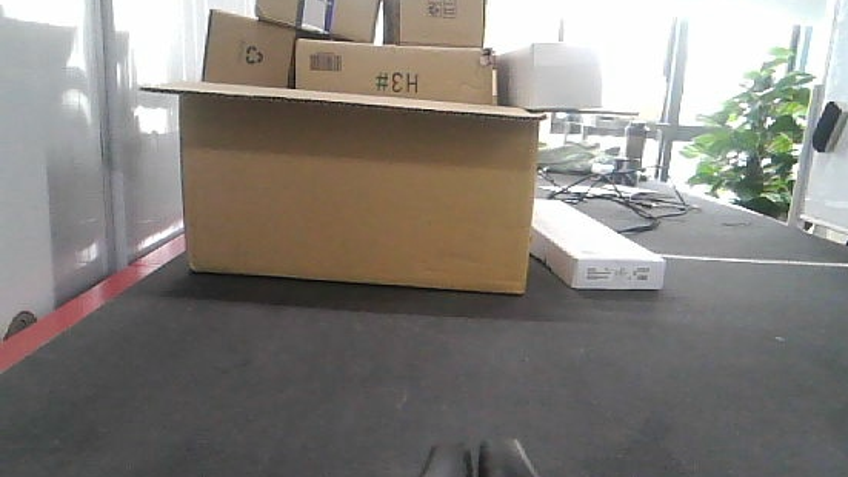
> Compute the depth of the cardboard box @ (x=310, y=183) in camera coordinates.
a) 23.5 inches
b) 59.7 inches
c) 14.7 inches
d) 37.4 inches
d)
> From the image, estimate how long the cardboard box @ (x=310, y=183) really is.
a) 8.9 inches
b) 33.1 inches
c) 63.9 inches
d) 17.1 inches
d)
